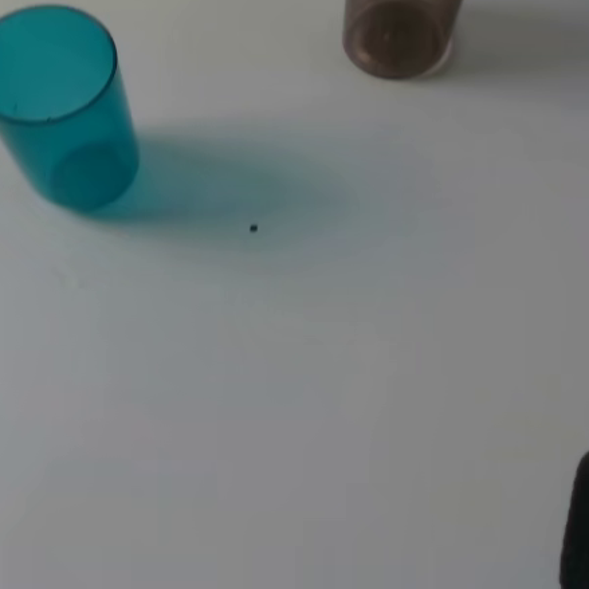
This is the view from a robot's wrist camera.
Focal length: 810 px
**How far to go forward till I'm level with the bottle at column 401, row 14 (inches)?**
14.3 inches

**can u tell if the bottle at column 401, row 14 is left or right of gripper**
Right

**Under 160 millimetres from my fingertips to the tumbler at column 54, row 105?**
No

